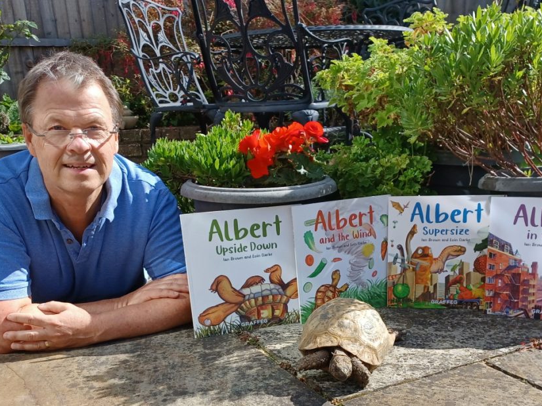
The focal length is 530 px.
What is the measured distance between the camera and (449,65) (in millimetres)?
2113

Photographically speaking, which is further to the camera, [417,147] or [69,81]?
[417,147]

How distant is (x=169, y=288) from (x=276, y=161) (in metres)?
0.70

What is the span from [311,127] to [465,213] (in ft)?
2.48

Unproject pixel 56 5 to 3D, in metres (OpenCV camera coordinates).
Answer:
(-2.42, -2.24, 6.04)

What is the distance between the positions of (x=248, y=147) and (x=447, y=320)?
111cm

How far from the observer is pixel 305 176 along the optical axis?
7.51 ft

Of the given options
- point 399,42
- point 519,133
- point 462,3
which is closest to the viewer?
point 519,133

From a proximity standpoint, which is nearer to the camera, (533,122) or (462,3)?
(533,122)

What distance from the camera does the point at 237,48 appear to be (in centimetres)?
410

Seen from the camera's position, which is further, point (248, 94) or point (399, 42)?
point (399, 42)

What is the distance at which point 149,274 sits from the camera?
89.7 inches

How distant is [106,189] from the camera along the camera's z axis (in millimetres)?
2202

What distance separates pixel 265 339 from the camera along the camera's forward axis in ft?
6.82

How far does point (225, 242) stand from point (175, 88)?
367 cm

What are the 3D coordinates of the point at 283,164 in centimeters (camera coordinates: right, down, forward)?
(6, -17, 234)

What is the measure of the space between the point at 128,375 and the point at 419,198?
1.35 metres

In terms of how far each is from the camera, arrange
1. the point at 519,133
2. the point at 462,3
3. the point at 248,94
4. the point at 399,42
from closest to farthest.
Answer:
the point at 519,133 < the point at 248,94 < the point at 399,42 < the point at 462,3

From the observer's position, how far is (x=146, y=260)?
228cm

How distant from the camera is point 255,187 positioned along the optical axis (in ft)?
7.57

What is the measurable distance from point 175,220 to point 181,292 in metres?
0.33

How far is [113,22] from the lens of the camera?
6348mm

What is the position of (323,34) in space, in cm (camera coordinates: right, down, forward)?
(34, -110, 341)
